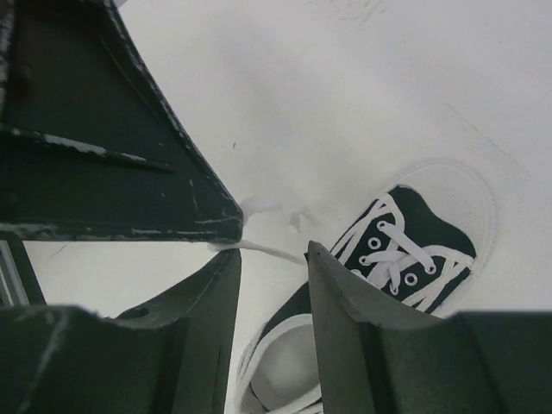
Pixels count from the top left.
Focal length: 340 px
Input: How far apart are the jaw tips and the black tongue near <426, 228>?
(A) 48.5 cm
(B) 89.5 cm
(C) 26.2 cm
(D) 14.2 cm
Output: (D) 14.2 cm
